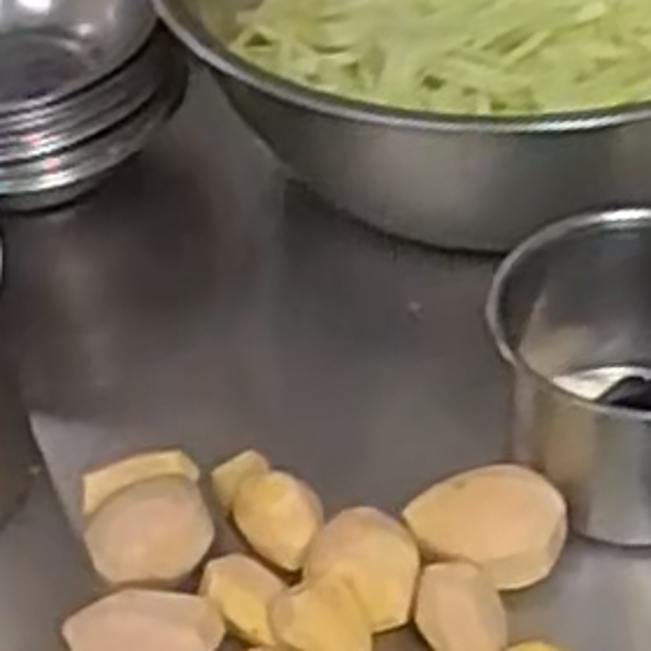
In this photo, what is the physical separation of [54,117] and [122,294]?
0.417 feet

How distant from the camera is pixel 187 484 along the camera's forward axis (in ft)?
2.022

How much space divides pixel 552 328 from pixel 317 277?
0.166 metres

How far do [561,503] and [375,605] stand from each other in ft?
0.268

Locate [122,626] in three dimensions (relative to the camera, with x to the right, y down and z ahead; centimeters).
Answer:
(-7.6, 11.2, 55.0)

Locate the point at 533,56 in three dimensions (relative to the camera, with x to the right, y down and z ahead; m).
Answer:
(0.099, -0.127, 0.730)

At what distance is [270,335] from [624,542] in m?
0.261

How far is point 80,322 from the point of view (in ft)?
2.759

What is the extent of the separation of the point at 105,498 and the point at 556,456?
184 millimetres

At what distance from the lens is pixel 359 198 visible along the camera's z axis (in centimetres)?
70.6

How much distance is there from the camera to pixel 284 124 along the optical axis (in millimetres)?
688

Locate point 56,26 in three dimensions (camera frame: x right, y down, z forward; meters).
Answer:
(-0.146, -0.161, 0.837)

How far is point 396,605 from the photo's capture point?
0.563m

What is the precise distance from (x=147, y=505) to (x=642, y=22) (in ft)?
1.097

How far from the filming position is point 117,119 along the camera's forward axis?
76.2 cm

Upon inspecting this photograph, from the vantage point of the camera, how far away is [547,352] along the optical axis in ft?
2.211

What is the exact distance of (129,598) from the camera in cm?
55.9

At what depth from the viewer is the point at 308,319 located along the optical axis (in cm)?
78.7
